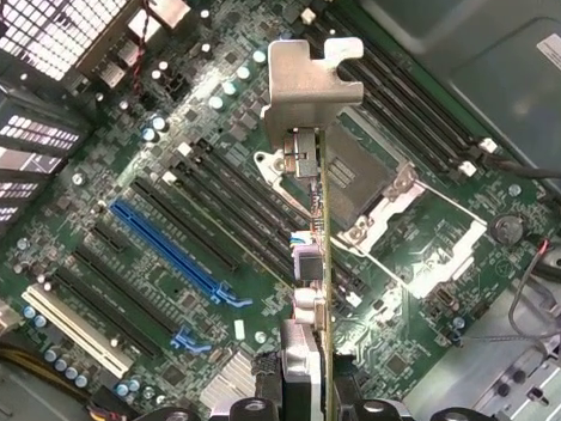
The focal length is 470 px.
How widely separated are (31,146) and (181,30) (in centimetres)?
11.7

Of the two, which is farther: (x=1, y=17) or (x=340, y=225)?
(x=340, y=225)

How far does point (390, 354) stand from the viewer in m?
0.329

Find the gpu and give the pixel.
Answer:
[306, 250]

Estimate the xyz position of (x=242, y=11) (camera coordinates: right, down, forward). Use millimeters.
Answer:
(-25, -132, 317)

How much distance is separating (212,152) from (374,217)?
117mm

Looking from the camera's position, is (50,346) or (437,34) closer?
(437,34)

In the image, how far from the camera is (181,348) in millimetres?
323

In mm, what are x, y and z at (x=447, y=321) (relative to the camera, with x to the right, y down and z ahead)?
(118, 78, 329)

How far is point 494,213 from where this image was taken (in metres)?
0.329

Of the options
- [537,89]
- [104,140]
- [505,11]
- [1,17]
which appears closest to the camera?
[1,17]

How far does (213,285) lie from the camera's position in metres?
0.316

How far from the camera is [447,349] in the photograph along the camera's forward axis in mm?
331

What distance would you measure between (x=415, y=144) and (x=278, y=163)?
94mm

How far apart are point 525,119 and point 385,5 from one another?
0.368 ft

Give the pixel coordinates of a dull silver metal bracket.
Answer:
(304, 84)

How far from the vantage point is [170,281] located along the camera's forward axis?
1.053 feet

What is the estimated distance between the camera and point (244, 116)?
31.6 cm

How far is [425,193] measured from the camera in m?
0.324
